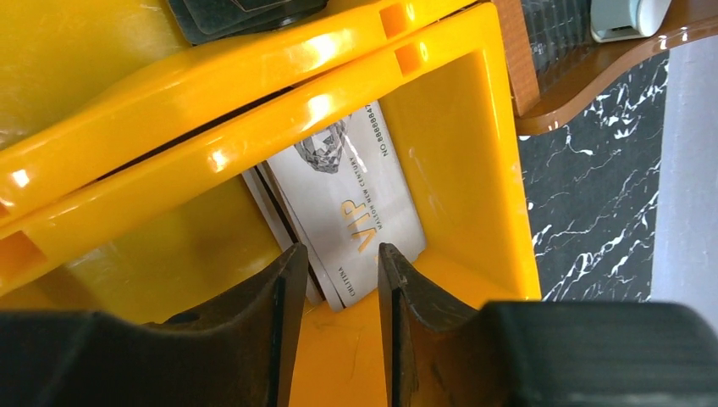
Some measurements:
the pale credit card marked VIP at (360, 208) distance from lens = 166 millimetres
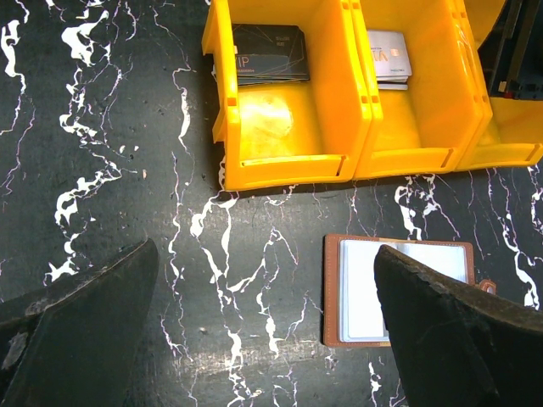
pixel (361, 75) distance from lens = 308 millimetres
